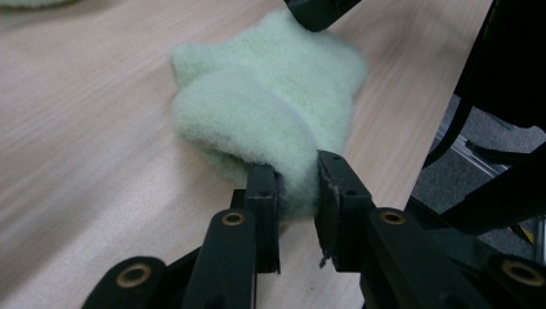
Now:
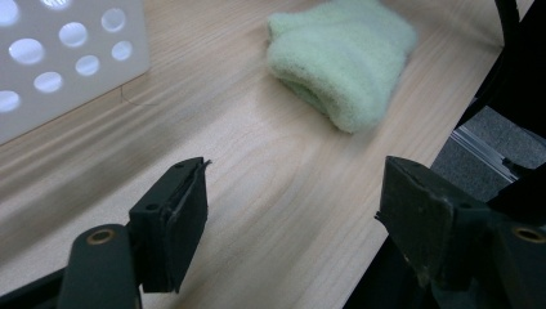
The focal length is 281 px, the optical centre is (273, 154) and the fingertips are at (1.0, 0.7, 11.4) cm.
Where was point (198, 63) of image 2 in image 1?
[65, 137]
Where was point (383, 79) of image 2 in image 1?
[327, 148]
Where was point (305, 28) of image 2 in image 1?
[226, 71]
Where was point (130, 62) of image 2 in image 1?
out of view
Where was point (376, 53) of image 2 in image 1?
[318, 108]
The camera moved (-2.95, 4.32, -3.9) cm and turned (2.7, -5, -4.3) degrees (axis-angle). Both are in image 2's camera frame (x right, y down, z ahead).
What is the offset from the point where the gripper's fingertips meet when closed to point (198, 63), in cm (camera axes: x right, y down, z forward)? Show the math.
Same point in image 1: (65, 137)
Lens distortion: small
Without the rotation = (65, 137) rotated by (-2.7, 5, 4.3) degrees = (102, 137)
Disparity in x = 102 − 198 = -96 px
Pixels from centre = 102 − 273 = -171 px
Depth = (focal length × move right − pixels from centre × move ahead) ÷ disparity = (281 × (-2.95) − (-171) × (-3.9)) ÷ (-96) = (-828.95 − 666.9) ÷ (-96) = -1495.85 ÷ (-96) = 15.6 cm
Right of the camera = (x − centre x) × depth ÷ focal length = (198 − 273) × 15.6 ÷ 281 = -4.2 cm
Down from the camera = (y − centre y) × depth ÷ focal length = (63 − 154) × 15.6 ÷ 281 = -5.1 cm
Offset = (right, down, depth) − fingertips = (-4.2, -5.1, 15.6) − (1.0, 0.7, 11.4) = (-5.2, -5.8, 4.2) cm
Between the fingers? no
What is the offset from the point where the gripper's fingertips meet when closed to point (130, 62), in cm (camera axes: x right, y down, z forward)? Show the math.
Same point in image 1: out of view, so can't triangulate
Estimated depth ≈ 12.8 cm
Right of the camera = (x − centre x) × depth ÷ focal length = (130 − 273) × 12.8 ÷ 281 = -6.5 cm
Down from the camera = (y − centre y) × depth ÷ focal length = (62 − 154) × 12.8 ÷ 281 = -4.2 cm
Offset = (right, down, depth) − fingertips = (-6.5, -4.2, 12.8) − (1.0, 0.7, 11.4) = (-7.5, -4.9, 1.4) cm
Between the fingers? no
